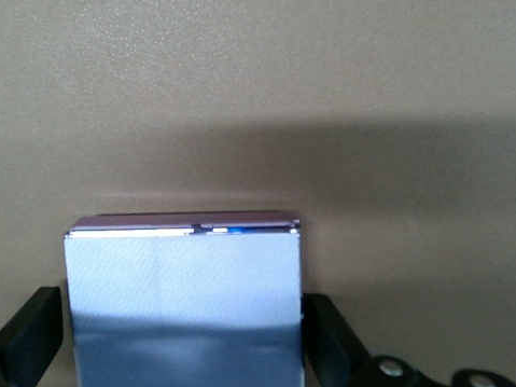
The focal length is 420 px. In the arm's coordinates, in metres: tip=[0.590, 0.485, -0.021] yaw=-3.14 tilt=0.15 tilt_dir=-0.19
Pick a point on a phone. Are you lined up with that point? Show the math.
Phone: at (184, 309)
Going straight down, the gripper lands at: (188, 300)
Gap right in the picture ≈ 0.005 m
Gap up in the picture ≈ 0.011 m (measured parallel to the ground, though from here the point appears below the landing spot)
Picture right, in the arm's axes = (cos(yaw), sin(yaw)) = (cos(-3.14), sin(-3.14)) = (-1.000, -0.002)
Picture up, in the arm's axes = (-sin(yaw), cos(yaw)) = (0.002, -1.000)
Move = gap right × picture right + gap up × picture up = 0.005 × (-1.000, -0.002) + 0.011 × (0.002, -1.000) = (-0.005, -0.011) m
Target = tip + move = (0.590, 0.485) + (-0.005, -0.011) = (0.585, 0.474) m
Distance to move = √((-0.005)² + (-0.011)²) = 0.012 m
Lined up (within 0.02 m)? 0.012 < 0.02, so yes
